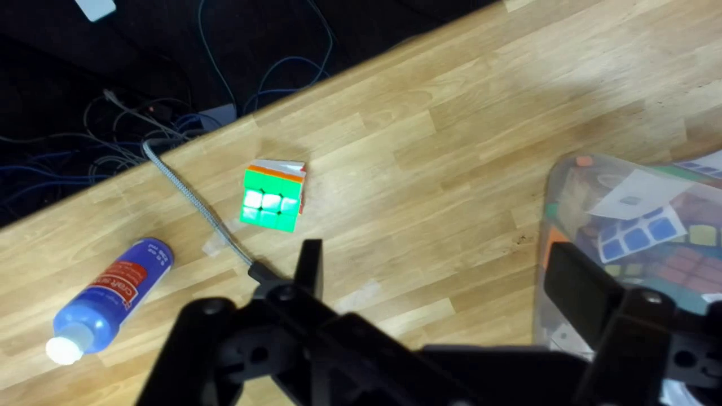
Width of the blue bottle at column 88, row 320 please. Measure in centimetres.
approximately 5 centimetres
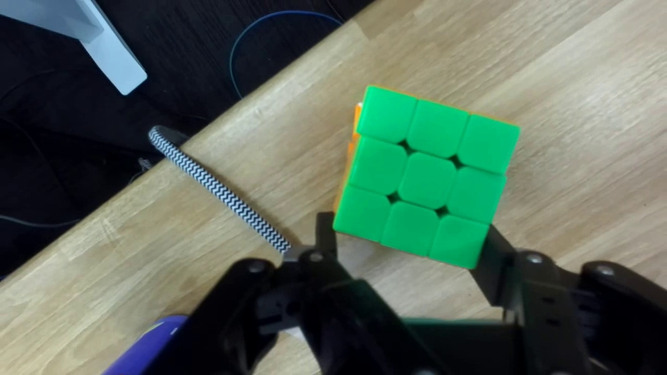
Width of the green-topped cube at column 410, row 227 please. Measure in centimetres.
approximately 2 centimetres
